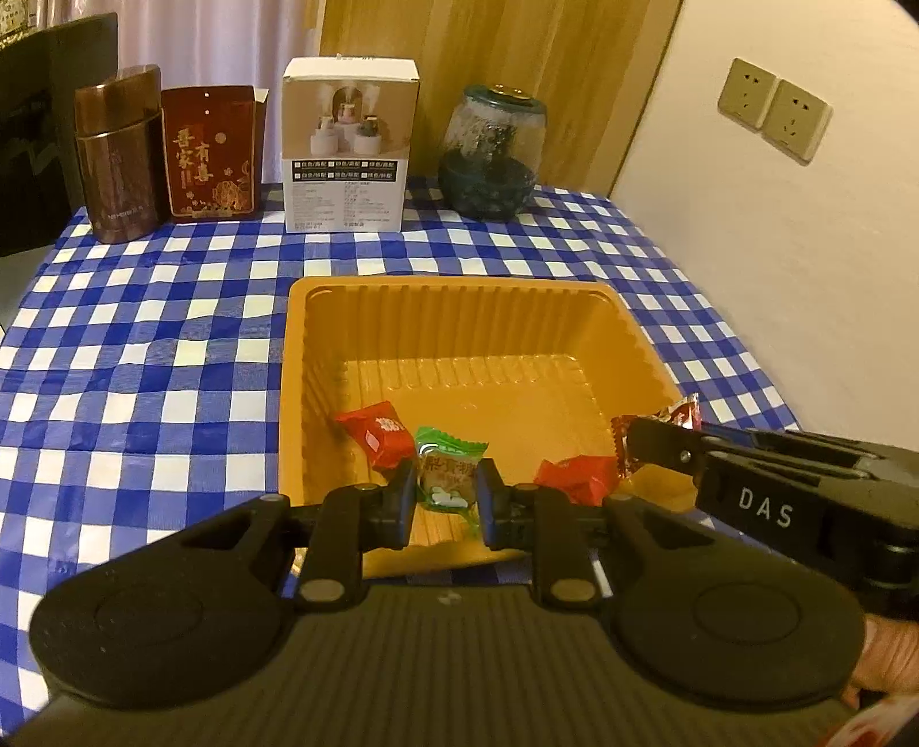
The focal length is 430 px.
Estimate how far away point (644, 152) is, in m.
0.589
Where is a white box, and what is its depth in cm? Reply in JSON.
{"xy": [346, 110], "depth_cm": 34.9}
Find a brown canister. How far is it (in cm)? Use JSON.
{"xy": [119, 112], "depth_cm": 28.3}
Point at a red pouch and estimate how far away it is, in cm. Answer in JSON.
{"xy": [374, 426], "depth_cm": 26.4}
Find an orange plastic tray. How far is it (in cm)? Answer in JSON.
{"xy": [524, 366], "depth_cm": 36.4}
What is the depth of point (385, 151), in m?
0.393
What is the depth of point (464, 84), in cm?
48.2
